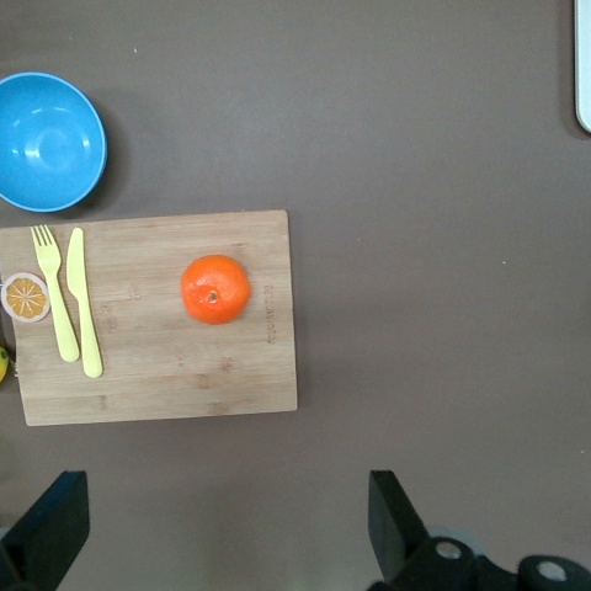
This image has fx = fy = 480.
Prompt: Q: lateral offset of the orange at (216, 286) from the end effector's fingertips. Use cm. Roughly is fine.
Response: 4 cm to the left.

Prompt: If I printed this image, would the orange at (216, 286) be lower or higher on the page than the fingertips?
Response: Higher.

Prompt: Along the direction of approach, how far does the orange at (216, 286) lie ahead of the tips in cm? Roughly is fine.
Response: 33 cm.

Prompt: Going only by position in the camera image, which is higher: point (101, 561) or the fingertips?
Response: The fingertips.

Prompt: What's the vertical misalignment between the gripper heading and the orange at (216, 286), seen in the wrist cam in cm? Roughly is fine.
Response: 5 cm up.

